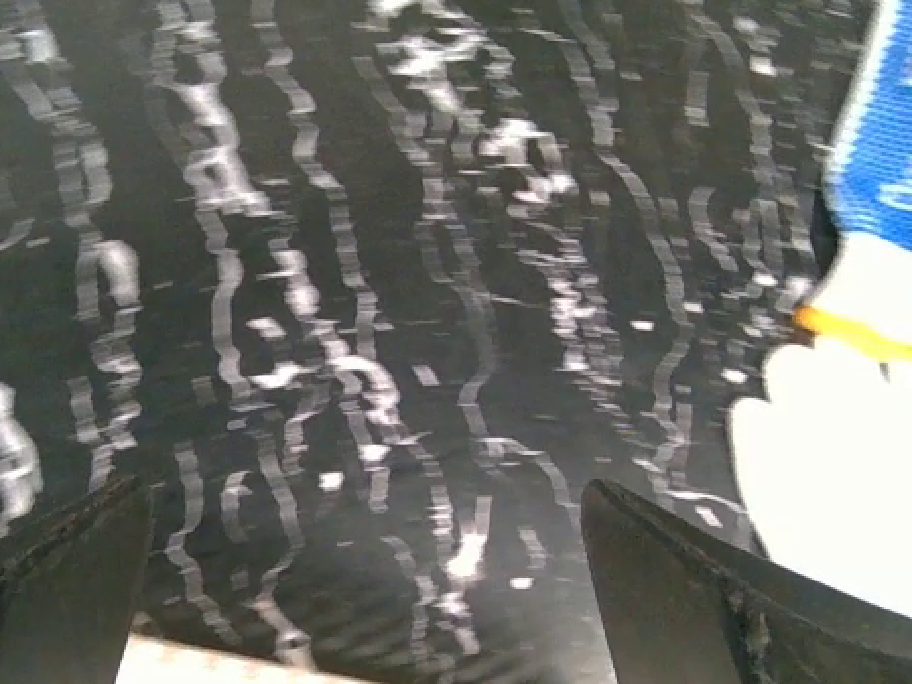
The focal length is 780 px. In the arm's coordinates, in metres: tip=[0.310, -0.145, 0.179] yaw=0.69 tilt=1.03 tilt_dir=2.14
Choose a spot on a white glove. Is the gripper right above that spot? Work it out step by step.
White glove: pixel (863, 499)
Where the gripper would land: (291, 505)
Error right in the picture: about 0.255 m
Error up in the picture: about 0.005 m
Picture right, in the arm's axes = (cos(yaw), sin(yaw)) = (cos(0.69), sin(0.69)) = (0.771, 0.637)
Picture up, in the arm's axes = (-sin(yaw), cos(yaw)) = (-0.637, 0.771)
Move = error right * picture right + error up * picture up = 0.255 * (0.771, 0.637) + 0.005 * (-0.637, 0.771) = (0.193, 0.166) m
Target = tip + move = (0.310, -0.145) + (0.193, 0.166) = (0.503, 0.021) m
Distance to move = sqrt(0.193^2 + 0.166^2) = 0.255 m
Lined up (within 0.02 m)? 0.255 >= 0.02, so no
